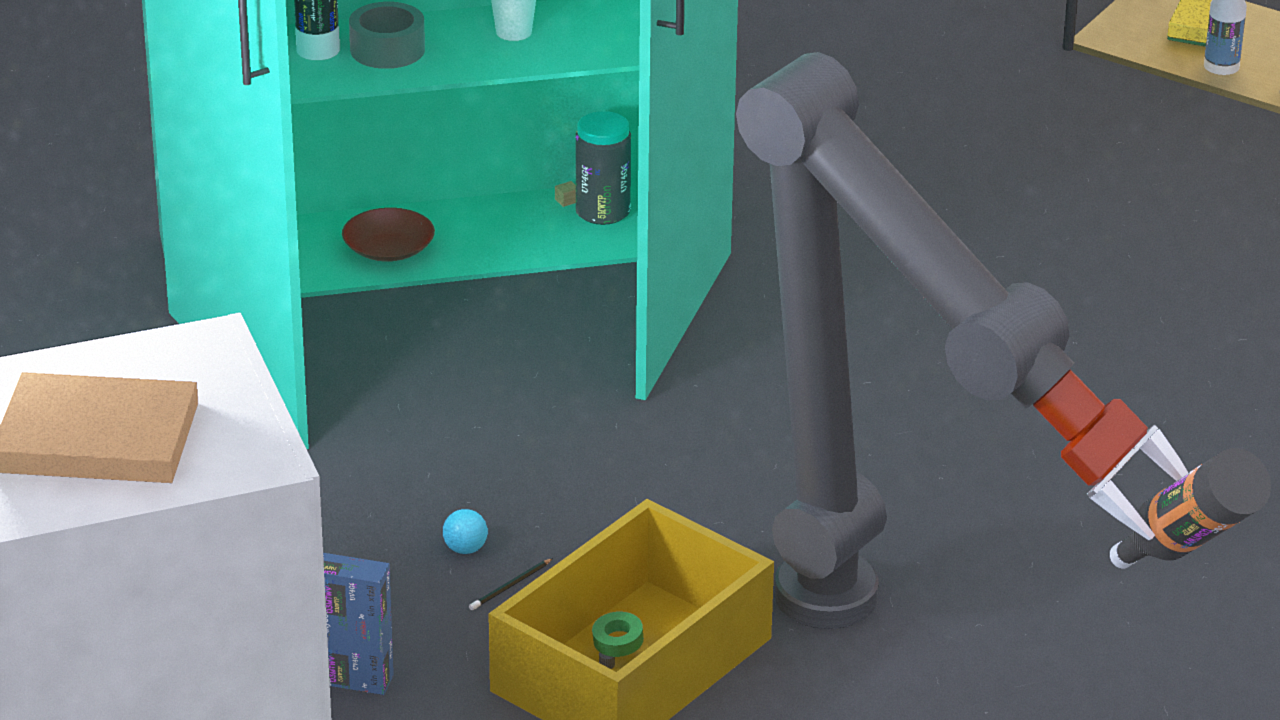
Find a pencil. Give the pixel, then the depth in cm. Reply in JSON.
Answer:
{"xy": [509, 584], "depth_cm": 457.4}

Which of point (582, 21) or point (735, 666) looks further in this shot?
point (582, 21)

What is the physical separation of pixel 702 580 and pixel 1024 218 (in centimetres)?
104.8

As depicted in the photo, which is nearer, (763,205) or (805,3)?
(763,205)

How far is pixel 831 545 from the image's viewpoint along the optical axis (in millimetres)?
4436

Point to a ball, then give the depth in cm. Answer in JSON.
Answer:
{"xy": [465, 531], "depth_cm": 460.0}

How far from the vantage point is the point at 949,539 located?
4.671 metres

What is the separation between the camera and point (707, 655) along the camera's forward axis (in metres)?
4.388

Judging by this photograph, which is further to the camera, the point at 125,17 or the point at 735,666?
the point at 125,17

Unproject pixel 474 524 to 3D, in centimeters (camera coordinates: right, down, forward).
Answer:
(-21.0, 20.8, 460.5)

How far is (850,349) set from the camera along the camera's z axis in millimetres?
5027

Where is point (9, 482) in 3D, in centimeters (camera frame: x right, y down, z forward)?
(-64.5, 12.5, 371.9)

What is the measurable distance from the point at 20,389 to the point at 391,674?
79.0cm

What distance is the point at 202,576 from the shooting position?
12.291 feet

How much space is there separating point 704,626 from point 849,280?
37.39 inches

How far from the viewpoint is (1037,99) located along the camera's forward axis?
5597 millimetres

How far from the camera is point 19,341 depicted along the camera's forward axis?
502.3 cm

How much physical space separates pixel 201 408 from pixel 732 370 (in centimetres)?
129.4

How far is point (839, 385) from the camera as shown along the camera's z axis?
4.369 metres
